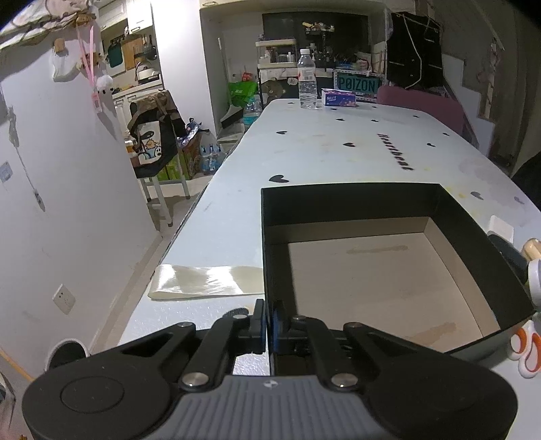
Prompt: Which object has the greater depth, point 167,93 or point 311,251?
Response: point 167,93

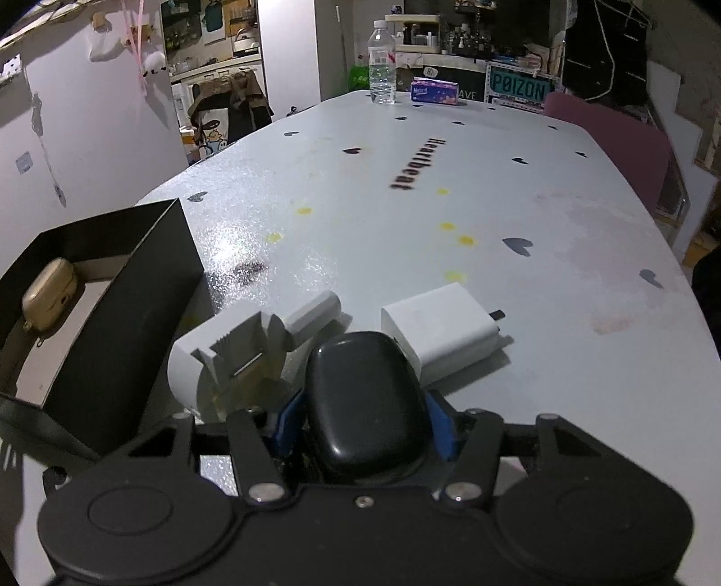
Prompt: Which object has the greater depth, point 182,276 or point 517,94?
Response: point 517,94

